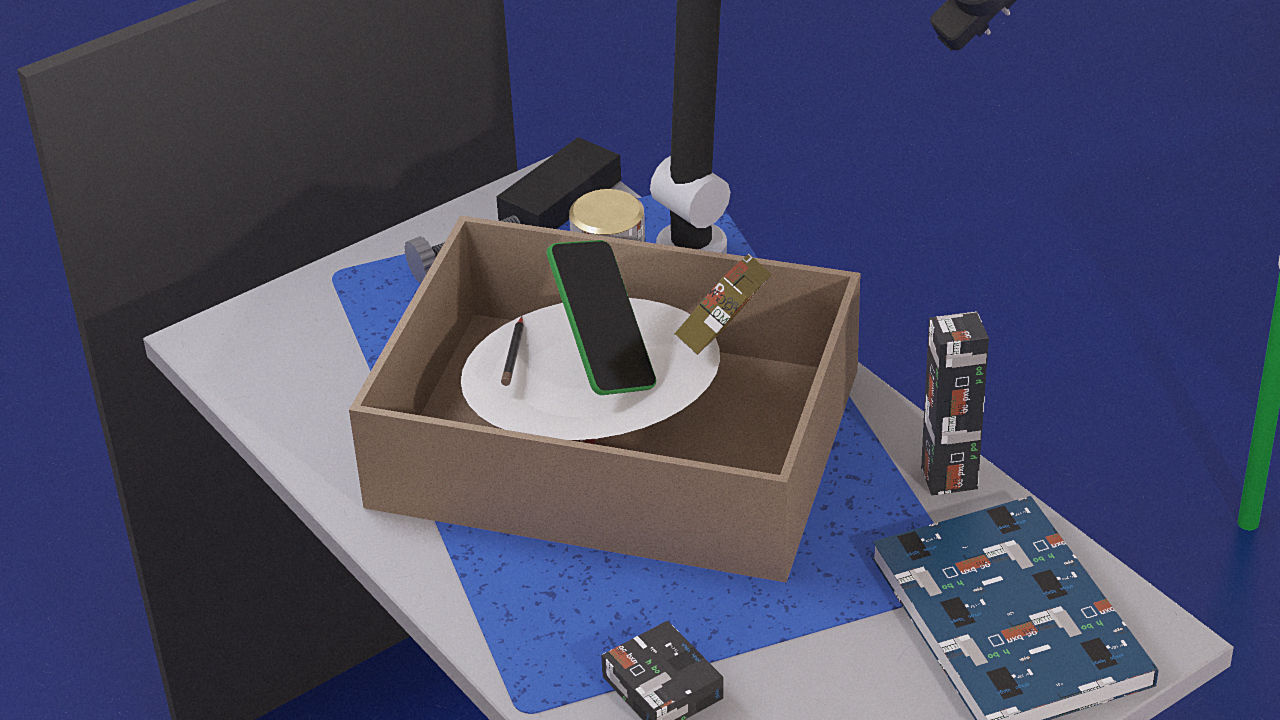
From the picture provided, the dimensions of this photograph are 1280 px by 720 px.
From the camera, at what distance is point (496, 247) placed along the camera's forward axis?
236.2cm

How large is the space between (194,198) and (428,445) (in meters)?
0.562

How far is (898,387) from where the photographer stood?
3487 millimetres

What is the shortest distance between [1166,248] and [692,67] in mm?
1603

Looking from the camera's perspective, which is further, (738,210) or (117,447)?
(738,210)

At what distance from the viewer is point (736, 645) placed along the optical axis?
206.6 centimetres

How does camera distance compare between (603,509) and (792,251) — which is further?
(792,251)

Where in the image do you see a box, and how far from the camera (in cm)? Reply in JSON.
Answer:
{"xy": [559, 184], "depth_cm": 254.1}

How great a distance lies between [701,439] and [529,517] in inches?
7.93

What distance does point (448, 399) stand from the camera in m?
2.326

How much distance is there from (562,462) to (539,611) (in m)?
0.132

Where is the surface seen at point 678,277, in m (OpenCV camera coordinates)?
(0.037, -0.080, 2.321)

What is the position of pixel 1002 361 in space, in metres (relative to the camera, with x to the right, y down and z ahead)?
(0.531, 0.002, 3.524)

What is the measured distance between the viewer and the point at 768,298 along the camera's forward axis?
2.307 metres

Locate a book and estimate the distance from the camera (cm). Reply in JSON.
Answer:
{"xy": [1013, 615], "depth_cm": 205.2}

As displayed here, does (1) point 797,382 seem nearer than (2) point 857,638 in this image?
No

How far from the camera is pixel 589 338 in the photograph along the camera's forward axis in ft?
7.169

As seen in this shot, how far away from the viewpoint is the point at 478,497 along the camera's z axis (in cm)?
216.4

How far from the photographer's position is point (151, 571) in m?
2.795
